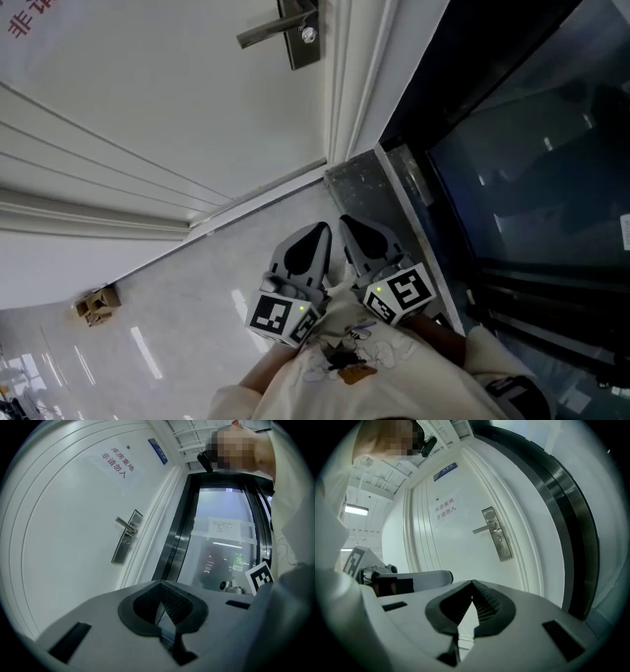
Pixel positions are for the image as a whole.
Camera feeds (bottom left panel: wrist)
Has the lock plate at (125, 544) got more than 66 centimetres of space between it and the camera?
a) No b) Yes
a
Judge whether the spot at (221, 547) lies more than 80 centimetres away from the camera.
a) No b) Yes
a
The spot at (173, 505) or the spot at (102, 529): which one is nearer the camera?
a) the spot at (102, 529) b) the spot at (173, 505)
a
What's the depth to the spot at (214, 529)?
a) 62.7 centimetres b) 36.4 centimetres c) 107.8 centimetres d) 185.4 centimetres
a
